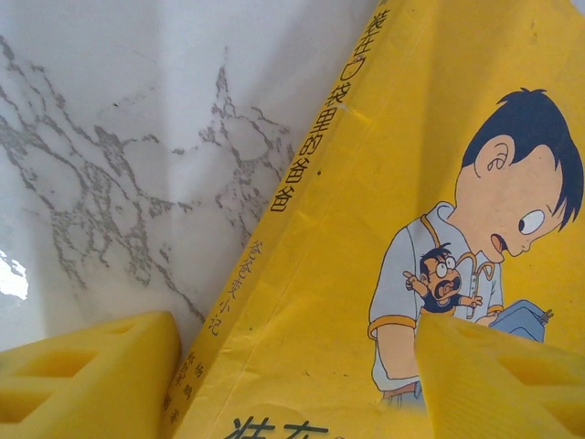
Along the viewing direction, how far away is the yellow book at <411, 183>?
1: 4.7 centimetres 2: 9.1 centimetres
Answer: 2: 9.1 centimetres
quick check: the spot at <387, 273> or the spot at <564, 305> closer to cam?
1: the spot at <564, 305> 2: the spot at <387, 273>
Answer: 2: the spot at <387, 273>
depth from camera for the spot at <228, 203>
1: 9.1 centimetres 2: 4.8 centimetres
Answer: 1: 9.1 centimetres
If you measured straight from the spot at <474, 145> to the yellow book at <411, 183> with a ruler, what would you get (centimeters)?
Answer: 2.4 centimetres
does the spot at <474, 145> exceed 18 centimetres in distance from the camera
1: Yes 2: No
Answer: 2: No
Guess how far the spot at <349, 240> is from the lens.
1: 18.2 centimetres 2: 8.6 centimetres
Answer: 2: 8.6 centimetres
